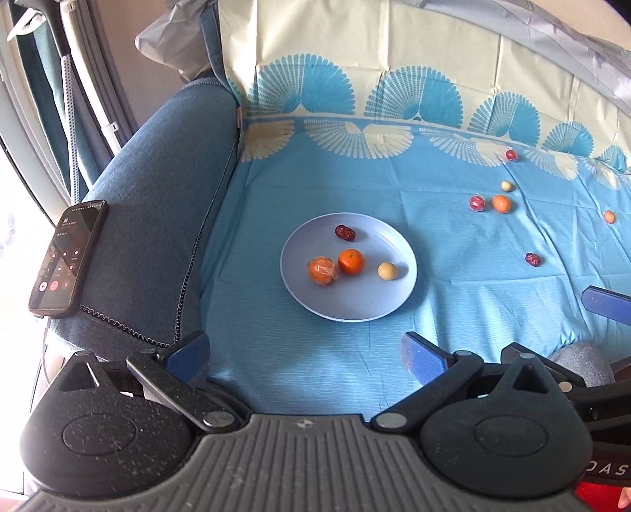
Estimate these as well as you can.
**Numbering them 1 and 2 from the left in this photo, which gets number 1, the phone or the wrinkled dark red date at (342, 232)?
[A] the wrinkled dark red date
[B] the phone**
B

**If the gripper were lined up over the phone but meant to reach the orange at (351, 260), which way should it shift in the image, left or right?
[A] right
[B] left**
A

